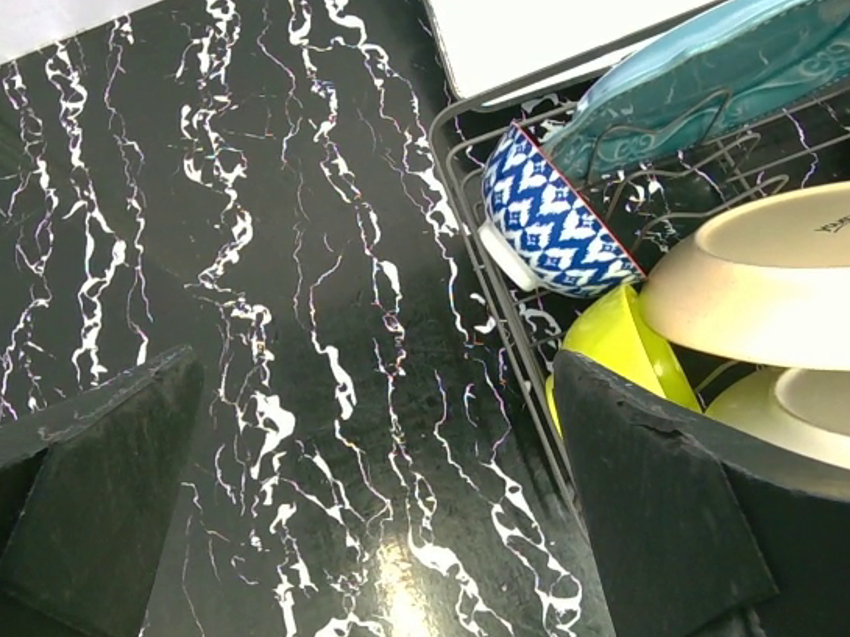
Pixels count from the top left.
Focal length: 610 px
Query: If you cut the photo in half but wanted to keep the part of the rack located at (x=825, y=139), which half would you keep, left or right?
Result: Right
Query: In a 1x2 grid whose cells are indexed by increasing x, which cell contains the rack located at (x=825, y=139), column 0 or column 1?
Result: Column 1
